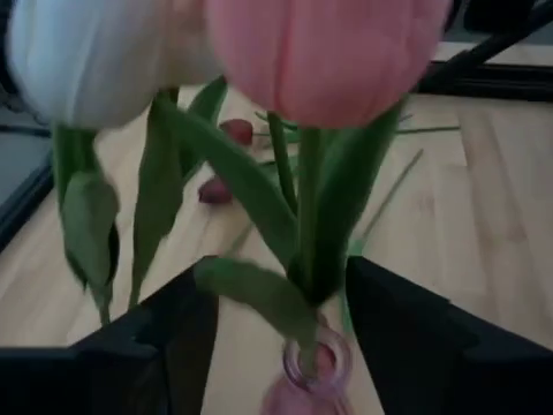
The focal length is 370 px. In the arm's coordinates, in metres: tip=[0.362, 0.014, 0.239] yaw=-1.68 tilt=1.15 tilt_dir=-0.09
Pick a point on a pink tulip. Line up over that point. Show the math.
Pink tulip: at (326, 57)
Where the gripper would land: (288, 276)
Error right in the image ≈ 0.005 m
Error up in the image ≈ -0.001 m
Image right, in the arm's axes = (cos(yaw), sin(yaw)) = (cos(-1.68), sin(-1.68)) = (-0.109, -0.994)
Image up, in the arm's axes = (-sin(yaw), cos(yaw)) = (0.994, -0.109)
Move = error right × image right + error up × image up = 0.005 × (-0.109, -0.994) + (-0.001) × (0.994, -0.109) = (-0.002, -0.005) m
Goal = tip + move = (0.362, 0.014) + (-0.002, -0.005) = (0.360, 0.009) m
Distance to move = √((-0.002)² + (-0.005)²) = 0.005 m
Lined up before the move (within 0.02 m)? 0.005 < 0.02, so yes
